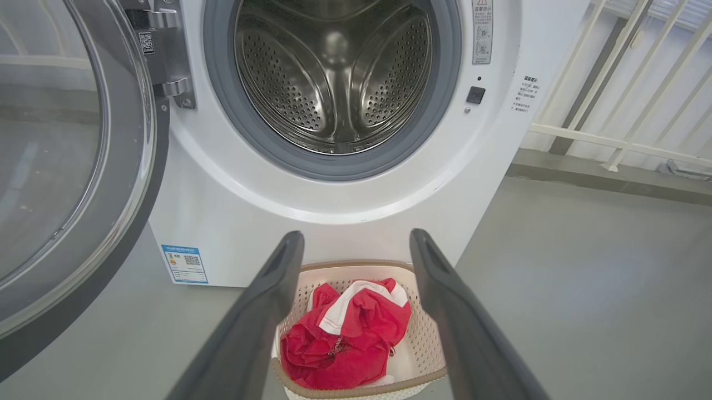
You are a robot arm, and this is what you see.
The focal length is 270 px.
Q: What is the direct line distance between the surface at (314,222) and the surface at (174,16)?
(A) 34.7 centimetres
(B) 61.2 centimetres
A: A
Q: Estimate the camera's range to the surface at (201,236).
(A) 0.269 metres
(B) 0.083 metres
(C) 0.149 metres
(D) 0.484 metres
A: D
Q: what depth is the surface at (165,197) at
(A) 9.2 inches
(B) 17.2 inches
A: B
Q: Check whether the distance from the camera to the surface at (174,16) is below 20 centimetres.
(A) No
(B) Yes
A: A
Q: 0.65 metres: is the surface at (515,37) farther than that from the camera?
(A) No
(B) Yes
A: A
